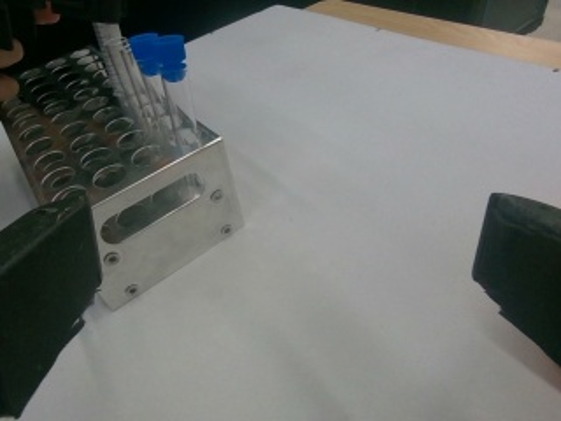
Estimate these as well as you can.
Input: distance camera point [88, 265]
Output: 77 mm.
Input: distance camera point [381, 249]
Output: 236 mm.
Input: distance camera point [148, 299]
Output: 230 mm.
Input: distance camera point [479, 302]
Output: 204 mm.
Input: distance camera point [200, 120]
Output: 372 mm.
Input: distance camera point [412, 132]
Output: 315 mm.
